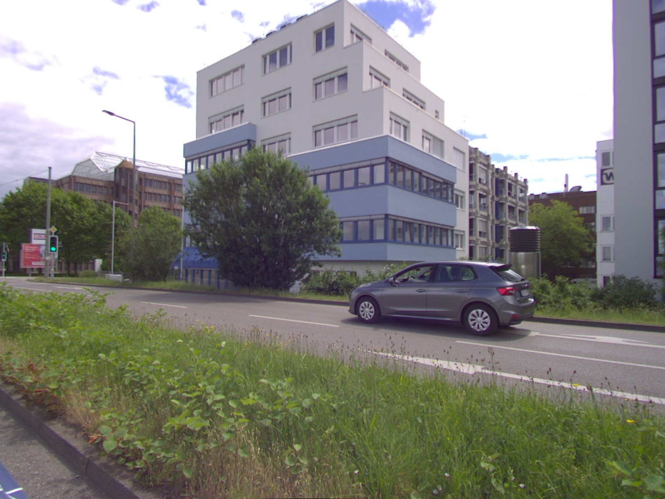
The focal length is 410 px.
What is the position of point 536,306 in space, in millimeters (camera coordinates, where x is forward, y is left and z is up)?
(7605, -3621, -991)

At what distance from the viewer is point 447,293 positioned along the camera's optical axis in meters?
8.51

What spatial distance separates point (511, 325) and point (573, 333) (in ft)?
4.92

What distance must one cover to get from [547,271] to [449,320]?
6.45ft

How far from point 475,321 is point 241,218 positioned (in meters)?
11.4

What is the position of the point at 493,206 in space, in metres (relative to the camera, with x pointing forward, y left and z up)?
(64.55, -24.34, 6.33)

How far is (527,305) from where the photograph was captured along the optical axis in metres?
7.84

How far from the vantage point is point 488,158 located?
59287 millimetres

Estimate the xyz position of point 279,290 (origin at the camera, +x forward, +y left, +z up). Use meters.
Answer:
(17.57, 2.26, -1.69)

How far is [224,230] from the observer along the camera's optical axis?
682 inches

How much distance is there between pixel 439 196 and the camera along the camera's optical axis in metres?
34.0

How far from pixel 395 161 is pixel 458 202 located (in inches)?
544

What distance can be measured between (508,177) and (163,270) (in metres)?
57.4

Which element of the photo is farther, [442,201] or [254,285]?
[442,201]

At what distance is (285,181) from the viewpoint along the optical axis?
54.7 feet

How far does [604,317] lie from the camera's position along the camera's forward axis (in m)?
9.66

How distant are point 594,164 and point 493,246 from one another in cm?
1759

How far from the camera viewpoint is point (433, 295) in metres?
8.66

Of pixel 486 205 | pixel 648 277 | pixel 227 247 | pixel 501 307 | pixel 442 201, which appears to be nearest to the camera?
pixel 501 307

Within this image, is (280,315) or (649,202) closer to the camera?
(280,315)

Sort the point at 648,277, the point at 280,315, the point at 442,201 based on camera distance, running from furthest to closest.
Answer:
the point at 442,201 → the point at 648,277 → the point at 280,315

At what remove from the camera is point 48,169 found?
36.2m

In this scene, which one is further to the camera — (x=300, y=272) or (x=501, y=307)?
(x=300, y=272)
